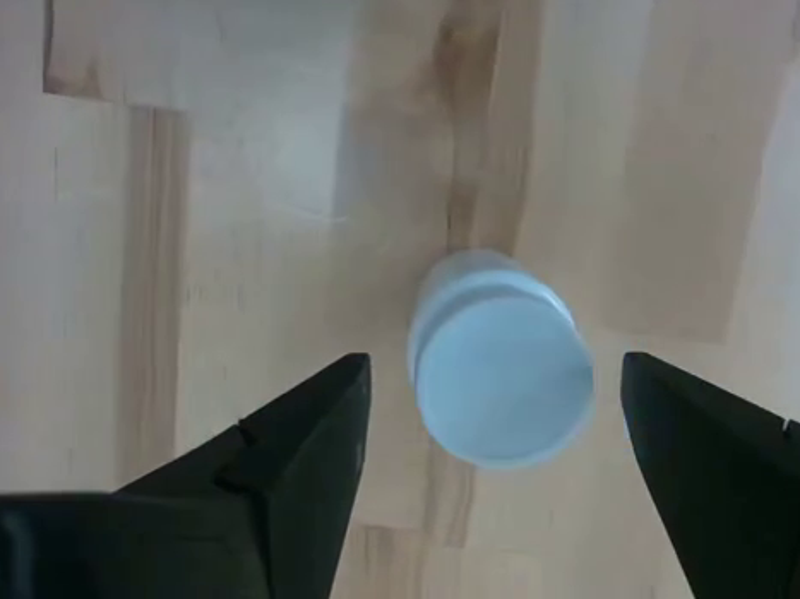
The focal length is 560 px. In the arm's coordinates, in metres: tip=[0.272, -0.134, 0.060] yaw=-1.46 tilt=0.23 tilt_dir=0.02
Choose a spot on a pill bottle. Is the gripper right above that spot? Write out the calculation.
Pill bottle: pixel (497, 379)
Going straight down, the gripper lands at: (509, 382)
Gap right in the image ≈ -0.002 m
Gap up in the image ≈ 0.001 m
Image right, in the arm's axes = (cos(yaw), sin(yaw)) = (cos(-1.46), sin(-1.46)) = (0.111, -0.994)
Image up, in the arm's axes = (-sin(yaw), cos(yaw)) = (0.994, 0.111)
Move = gap right * image right + gap up * image up = -0.002 * (0.111, -0.994) + 0.001 * (0.994, 0.111) = (0.001, 0.002) m
Goal = tip + move = (0.272, -0.134) + (0.001, 0.002) = (0.273, -0.132) m
Length of the move = sqrt(0.001^2 + 0.002^2) = 0.002 m
Lined up (within 0.02 m)? 0.002 < 0.02, so yes
